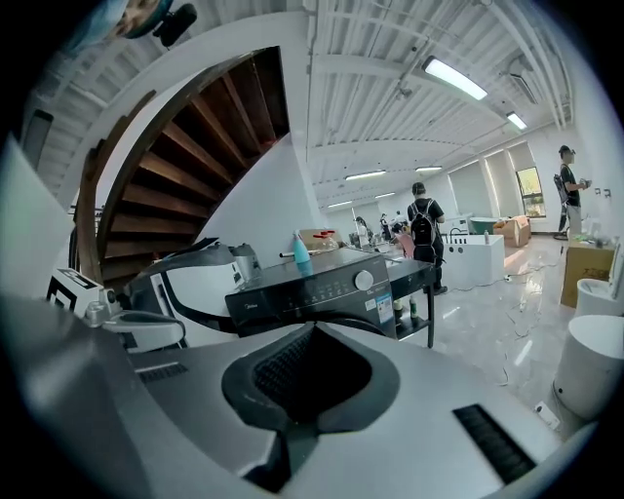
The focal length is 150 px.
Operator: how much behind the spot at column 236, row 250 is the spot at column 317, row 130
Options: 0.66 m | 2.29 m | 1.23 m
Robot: 0.66 m
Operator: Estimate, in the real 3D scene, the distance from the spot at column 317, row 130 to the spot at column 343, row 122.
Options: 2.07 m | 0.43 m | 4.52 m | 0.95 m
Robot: 0.43 m
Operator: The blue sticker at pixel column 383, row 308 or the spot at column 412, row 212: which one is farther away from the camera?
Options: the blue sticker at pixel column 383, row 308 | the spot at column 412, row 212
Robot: the spot at column 412, row 212
